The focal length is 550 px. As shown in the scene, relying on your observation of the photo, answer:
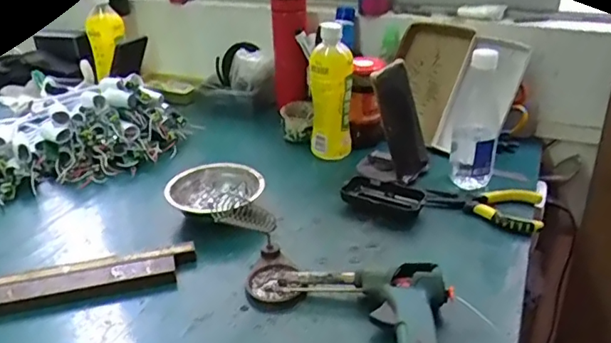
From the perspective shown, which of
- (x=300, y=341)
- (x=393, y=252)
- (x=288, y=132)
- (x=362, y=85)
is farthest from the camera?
(x=288, y=132)

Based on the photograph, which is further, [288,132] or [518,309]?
[288,132]

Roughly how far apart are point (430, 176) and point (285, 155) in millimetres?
226

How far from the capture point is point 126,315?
559 mm

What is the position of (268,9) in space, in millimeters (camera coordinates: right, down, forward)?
(-64, -277, 934)

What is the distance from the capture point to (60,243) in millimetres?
676

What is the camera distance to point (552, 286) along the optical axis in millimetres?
864

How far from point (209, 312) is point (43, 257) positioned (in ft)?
0.769

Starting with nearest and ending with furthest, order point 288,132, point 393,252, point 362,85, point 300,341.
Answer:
point 300,341
point 393,252
point 362,85
point 288,132

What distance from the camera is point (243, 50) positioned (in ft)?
3.220

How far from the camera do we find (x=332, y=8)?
0.899 metres

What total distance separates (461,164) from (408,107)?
0.343 feet

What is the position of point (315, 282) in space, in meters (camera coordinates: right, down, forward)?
(0.010, 0.117, 0.576)

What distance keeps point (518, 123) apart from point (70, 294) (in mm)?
605

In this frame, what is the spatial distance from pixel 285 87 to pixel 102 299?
1.622 ft

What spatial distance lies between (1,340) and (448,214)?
0.506 metres

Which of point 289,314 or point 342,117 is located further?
point 342,117

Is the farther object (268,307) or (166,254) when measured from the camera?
(166,254)

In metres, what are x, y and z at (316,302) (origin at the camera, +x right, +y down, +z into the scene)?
(0.012, 0.137, 0.571)

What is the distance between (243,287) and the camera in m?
0.586

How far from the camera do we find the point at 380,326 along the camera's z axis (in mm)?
521

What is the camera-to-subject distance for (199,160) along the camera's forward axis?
2.813ft

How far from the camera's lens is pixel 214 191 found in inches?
29.20
